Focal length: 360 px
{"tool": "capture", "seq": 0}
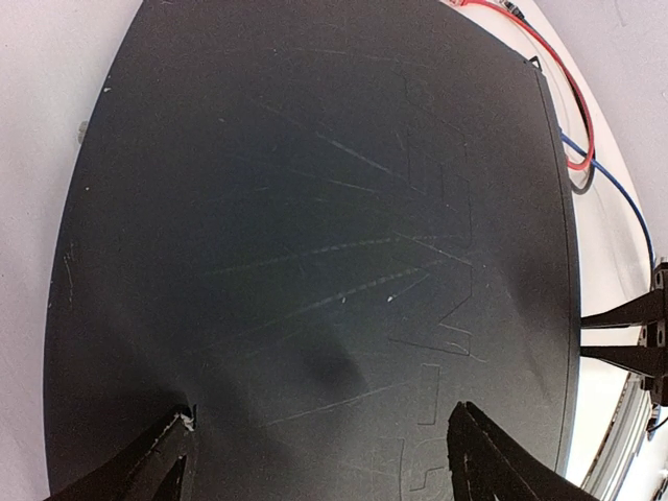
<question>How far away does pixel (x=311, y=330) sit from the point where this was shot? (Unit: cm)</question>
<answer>11.6 cm</answer>
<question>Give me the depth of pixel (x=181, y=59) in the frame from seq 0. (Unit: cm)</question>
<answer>11.5 cm</answer>
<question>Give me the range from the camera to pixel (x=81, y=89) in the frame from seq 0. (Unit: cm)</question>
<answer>12.8 cm</answer>
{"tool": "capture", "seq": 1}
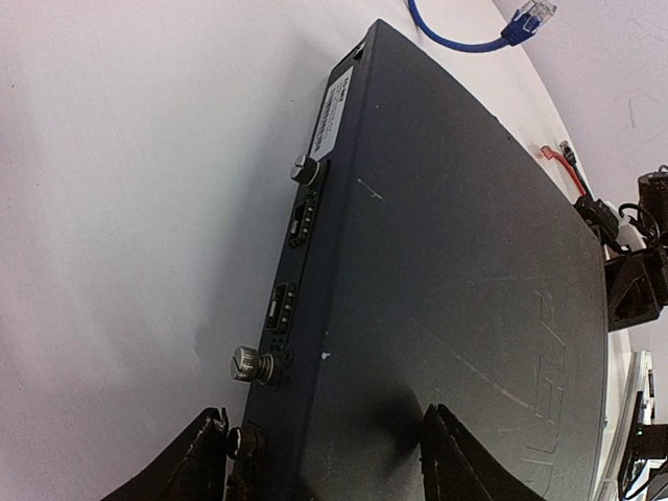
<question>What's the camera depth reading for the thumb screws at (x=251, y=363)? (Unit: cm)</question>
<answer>9.4 cm</answer>
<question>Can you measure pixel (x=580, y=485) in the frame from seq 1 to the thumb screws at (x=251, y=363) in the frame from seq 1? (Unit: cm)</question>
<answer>23.3 cm</answer>
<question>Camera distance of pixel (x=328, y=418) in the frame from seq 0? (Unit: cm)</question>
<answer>11.2 cm</answer>
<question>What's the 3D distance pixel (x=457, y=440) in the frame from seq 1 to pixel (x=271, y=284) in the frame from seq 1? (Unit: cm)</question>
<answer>8.2 cm</answer>
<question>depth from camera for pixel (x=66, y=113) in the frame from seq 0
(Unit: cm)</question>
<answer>12.4 cm</answer>
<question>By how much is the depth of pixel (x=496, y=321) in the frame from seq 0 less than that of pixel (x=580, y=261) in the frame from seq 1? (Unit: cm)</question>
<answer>4.0 cm</answer>
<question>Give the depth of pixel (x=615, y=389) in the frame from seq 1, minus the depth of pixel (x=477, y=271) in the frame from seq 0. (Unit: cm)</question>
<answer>20.6 cm</answer>
